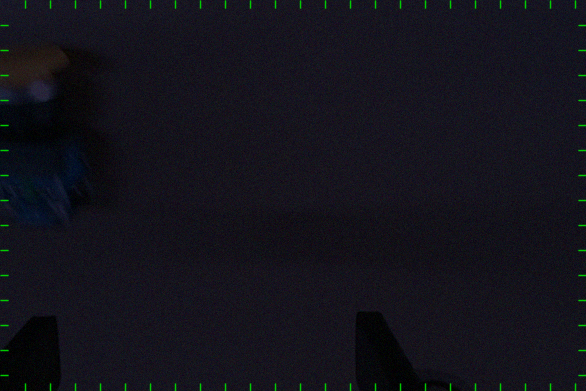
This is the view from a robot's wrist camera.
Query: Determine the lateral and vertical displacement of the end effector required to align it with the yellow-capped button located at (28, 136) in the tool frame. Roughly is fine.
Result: left 0.08 m, then up 0.06 m
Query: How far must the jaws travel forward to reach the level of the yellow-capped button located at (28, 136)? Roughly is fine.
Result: 0.06 m
